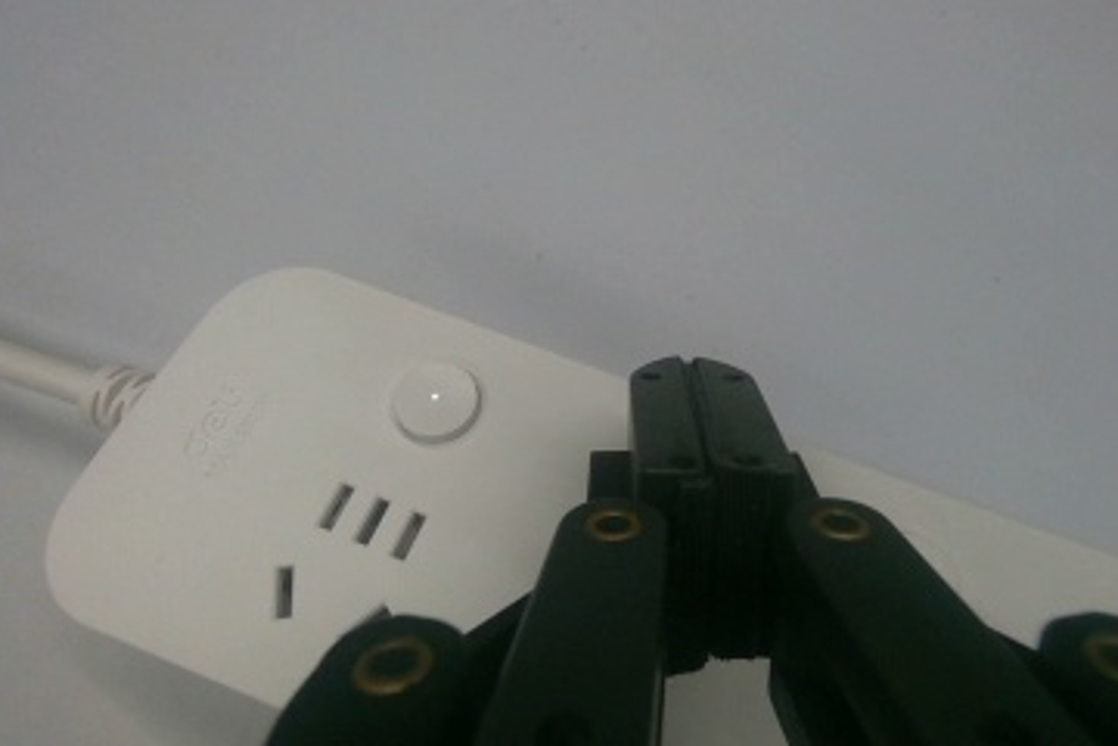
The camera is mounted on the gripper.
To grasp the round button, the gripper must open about 0.014m.
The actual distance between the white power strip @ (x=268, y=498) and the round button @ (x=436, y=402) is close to 0.030m.
